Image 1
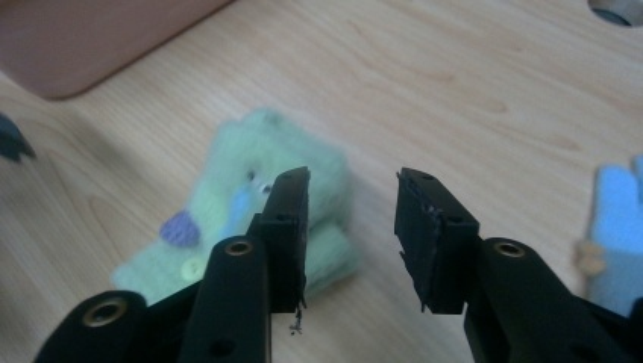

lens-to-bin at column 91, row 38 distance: 211 millimetres.
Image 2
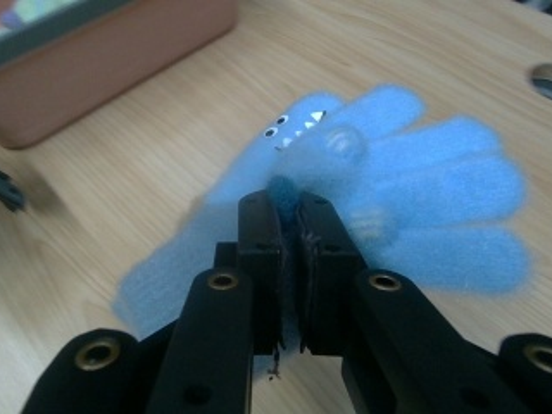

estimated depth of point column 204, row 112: 302 millimetres.
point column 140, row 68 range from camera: 303 millimetres.
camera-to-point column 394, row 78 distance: 332 millimetres.
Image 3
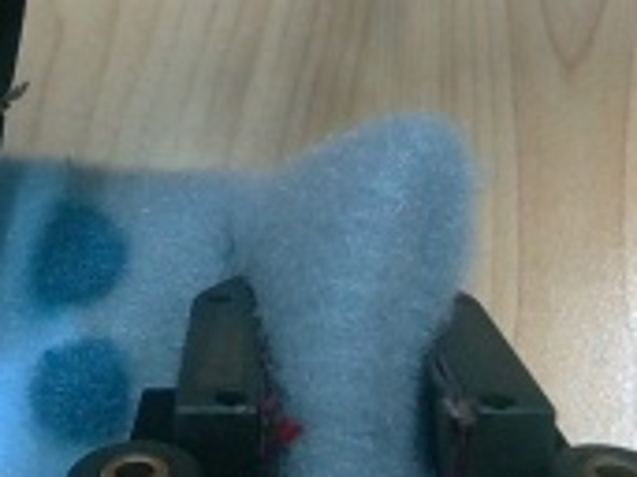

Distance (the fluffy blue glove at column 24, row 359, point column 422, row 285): 50 millimetres.
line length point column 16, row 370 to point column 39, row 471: 13 millimetres.
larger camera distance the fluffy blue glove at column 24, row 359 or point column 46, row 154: Point column 46, row 154.
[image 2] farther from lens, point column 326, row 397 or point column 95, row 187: Point column 95, row 187.
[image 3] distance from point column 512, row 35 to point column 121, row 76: 94 millimetres.
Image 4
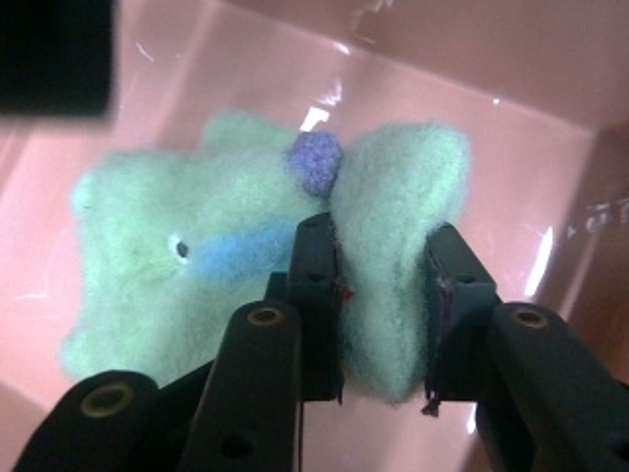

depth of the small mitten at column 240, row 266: 89 millimetres.
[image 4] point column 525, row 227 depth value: 138 millimetres.
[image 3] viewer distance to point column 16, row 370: 98 millimetres.
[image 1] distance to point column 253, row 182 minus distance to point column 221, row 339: 103 millimetres.
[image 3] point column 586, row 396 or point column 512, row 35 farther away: Point column 512, row 35.
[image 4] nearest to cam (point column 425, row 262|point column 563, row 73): Point column 425, row 262.
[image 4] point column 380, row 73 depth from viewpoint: 154 millimetres.
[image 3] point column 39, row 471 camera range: 97 millimetres.
